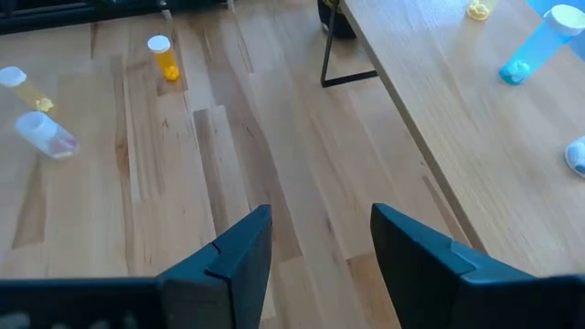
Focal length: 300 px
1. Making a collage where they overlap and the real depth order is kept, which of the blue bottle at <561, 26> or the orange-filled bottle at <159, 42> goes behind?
the orange-filled bottle
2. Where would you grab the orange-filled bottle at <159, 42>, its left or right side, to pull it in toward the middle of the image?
right
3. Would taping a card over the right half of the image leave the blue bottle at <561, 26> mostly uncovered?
no
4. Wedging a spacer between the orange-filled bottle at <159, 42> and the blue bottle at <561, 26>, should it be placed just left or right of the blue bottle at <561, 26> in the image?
left
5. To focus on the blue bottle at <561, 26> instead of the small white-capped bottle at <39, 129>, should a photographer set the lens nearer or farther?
nearer
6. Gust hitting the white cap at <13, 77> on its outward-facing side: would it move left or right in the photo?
right
